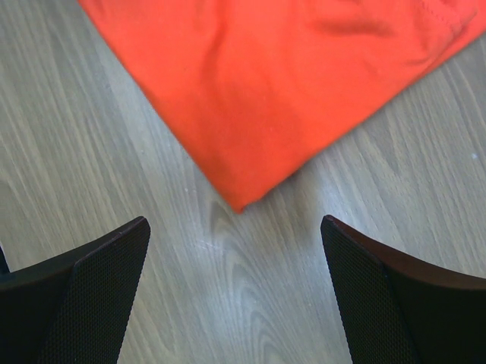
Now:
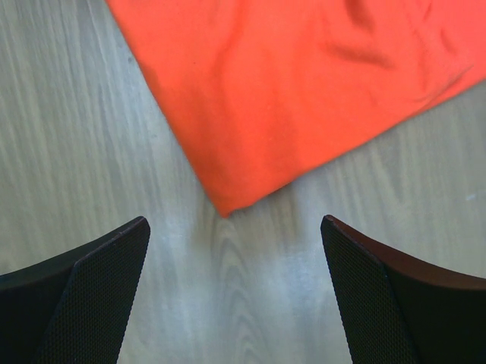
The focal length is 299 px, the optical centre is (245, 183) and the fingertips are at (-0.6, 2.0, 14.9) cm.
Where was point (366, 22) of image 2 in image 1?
out of view
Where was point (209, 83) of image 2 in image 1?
[202, 85]
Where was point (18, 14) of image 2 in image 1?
[5, 67]
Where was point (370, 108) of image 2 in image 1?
[369, 79]
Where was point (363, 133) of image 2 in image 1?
[366, 106]
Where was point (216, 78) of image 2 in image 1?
[208, 79]
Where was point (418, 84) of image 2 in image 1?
[417, 44]
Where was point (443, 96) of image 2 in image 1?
[449, 51]
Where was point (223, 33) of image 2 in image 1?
[207, 34]
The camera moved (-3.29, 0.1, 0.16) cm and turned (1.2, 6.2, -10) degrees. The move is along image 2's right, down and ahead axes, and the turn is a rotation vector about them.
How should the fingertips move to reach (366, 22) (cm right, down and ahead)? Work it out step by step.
In image 1: out of view, so can't triangulate
Estimated depth ~ 19.9 cm
Right of the camera ~ 8.2 cm
Down from the camera ~ -10.9 cm
Offset = (right, down, depth) - fingertips = (8.2, -10.9, 19.9) - (-0.6, 2.0, 14.9) = (8.8, -12.9, 5.0) cm
Between the fingers? no
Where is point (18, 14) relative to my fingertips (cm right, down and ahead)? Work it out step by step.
In image 1: (5, 67)
Lens distortion: small
Corrected for the turn = (5, 67) rotated by (-1.2, -6.2, 10) degrees = (-24, 17)
Shift in x = -24 - 18 = -42 px
Pixels from centre = -24 - 245 = -269 px
Depth = (focal length * move right - pixels from centre * move ahead) / shift = (299 * (-3.29) - (-269) * 0.16) / (-42) = (-983.71 - (-43.04)) / (-42) = -940.67 / (-42) = 22.4 cm
Right of the camera ~ -17.2 cm
Down from the camera ~ -12.8 cm
Offset = (right, down, depth) - fingertips = (-17.2, -12.8, 22.4) - (-0.6, 2.0, 14.9) = (-16.6, -14.8, 7.5) cm
Between the fingers? no
